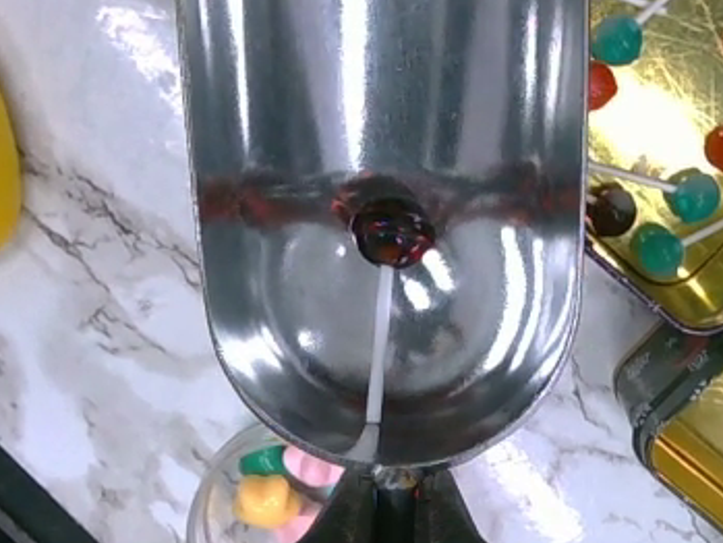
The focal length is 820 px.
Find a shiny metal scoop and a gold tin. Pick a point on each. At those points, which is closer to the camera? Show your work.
Shiny metal scoop: at (460, 125), depth ≈ 12.4 cm
Gold tin: at (682, 90), depth ≈ 24.6 cm
Comparison: 12.4 < 24.6
Closer: shiny metal scoop
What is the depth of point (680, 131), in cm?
25.0
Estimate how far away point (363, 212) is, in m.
0.122
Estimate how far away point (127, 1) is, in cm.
24.9
